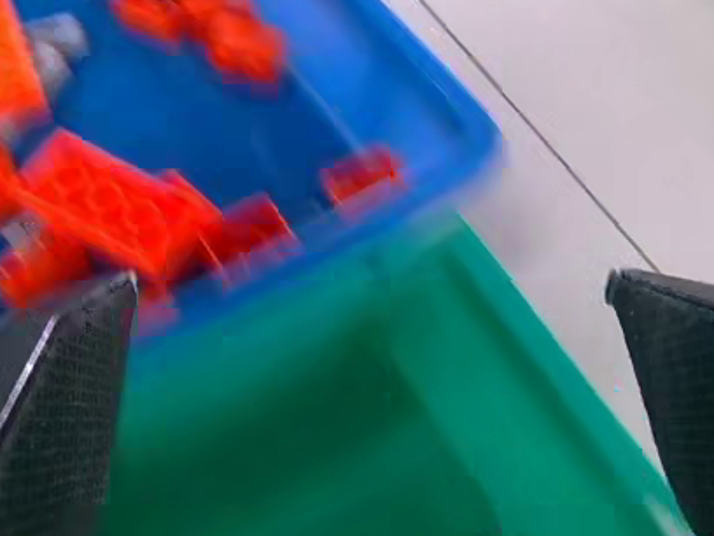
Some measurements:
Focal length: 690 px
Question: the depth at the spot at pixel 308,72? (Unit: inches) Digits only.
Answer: 11.2

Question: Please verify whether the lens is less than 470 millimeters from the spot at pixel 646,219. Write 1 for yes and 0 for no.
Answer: 1

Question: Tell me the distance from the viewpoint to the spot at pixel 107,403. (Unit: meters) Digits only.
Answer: 0.084

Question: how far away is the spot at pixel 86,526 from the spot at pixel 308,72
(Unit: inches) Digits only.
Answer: 9.4

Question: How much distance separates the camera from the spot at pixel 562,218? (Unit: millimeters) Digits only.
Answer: 288

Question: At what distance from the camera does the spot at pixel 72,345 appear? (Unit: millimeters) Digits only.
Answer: 73

